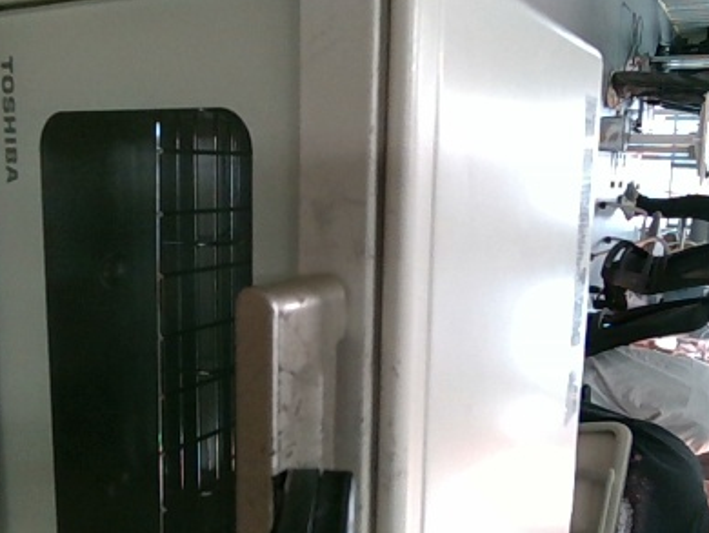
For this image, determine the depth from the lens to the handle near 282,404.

0.154 m

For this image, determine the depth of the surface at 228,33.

0.182 m

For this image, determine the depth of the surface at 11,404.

0.265 m

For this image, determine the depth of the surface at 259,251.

0.184 m

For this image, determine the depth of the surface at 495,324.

0.221 m

